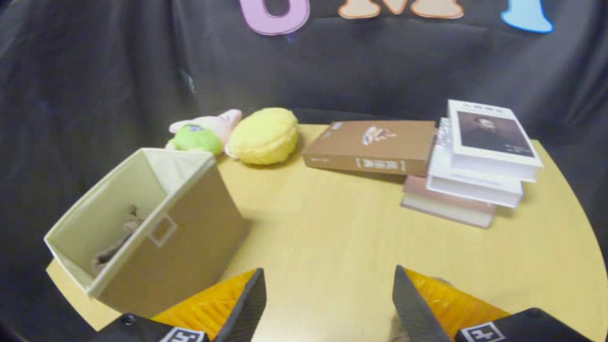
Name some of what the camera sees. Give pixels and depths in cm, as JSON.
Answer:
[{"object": "box", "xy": [120, 240], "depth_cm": 37.6}]

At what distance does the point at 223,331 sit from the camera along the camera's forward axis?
80 millimetres

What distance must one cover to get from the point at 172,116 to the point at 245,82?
0.352 metres

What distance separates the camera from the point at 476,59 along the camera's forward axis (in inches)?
21.84

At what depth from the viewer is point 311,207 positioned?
47.2cm

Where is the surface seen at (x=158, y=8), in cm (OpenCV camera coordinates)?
(-61.1, -73.8, 71.1)

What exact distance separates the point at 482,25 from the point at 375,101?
449 mm

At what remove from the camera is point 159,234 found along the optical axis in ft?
0.882

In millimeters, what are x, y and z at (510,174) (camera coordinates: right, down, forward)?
(345, 6, 338)

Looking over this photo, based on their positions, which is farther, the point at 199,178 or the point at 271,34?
the point at 271,34

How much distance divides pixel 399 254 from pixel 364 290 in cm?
8.4

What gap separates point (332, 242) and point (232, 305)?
0.311 m

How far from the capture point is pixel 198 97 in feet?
3.420

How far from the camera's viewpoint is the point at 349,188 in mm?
495

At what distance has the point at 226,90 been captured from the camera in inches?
38.97

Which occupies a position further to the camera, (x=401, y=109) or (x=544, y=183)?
(x=401, y=109)

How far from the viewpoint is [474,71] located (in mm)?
582

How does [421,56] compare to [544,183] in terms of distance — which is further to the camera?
[421,56]
